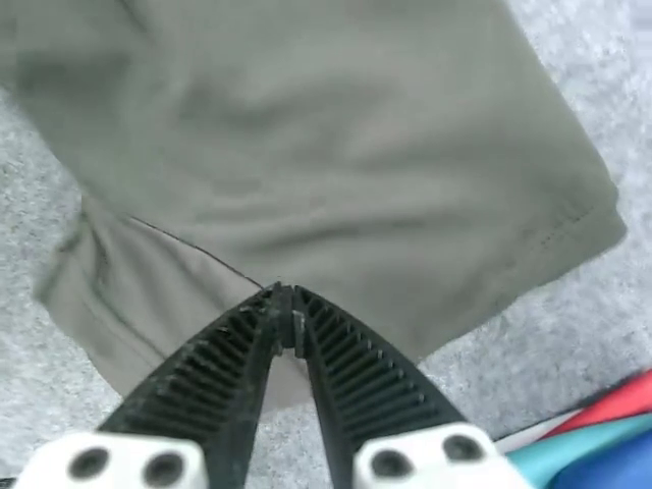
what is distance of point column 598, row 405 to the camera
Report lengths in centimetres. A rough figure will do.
Close to 22 cm.

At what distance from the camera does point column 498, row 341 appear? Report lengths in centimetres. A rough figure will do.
About 22 cm.

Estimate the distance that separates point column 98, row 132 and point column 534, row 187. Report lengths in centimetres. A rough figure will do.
Just about 18 cm.

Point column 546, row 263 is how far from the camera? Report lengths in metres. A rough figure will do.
That's 0.21 m.

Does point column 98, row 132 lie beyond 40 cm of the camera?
no

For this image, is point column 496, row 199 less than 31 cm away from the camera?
yes

